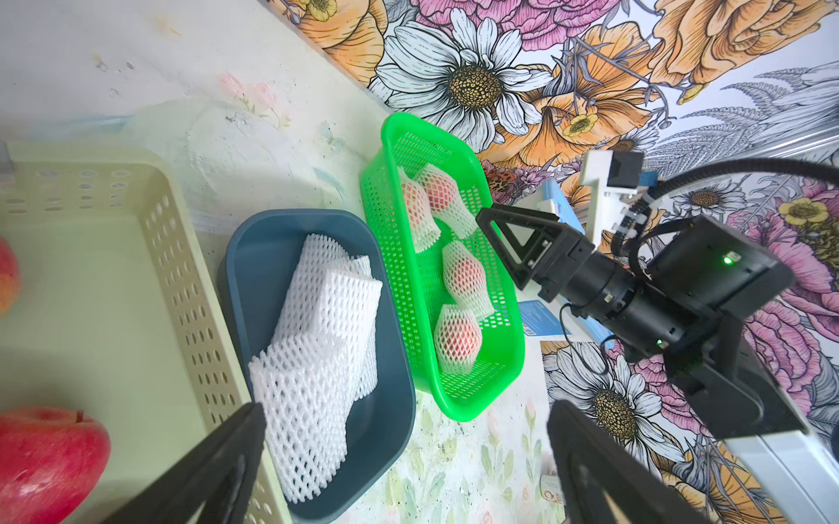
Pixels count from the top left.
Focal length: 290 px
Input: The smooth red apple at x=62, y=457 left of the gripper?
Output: yes
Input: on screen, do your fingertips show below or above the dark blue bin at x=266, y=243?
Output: In the picture, the fingertips are below the dark blue bin at x=266, y=243.
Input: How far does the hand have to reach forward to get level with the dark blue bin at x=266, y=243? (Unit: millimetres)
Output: The dark blue bin at x=266, y=243: 216 mm.
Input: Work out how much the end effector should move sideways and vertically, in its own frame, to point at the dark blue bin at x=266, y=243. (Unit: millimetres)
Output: It's 149 mm to the left and 41 mm down in the gripper's frame.
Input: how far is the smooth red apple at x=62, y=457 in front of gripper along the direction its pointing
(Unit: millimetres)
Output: About 28 mm, forward only.
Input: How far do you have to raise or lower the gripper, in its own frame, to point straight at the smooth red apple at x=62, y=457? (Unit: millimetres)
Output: Go 68 mm down.
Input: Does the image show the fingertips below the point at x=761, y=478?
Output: No.
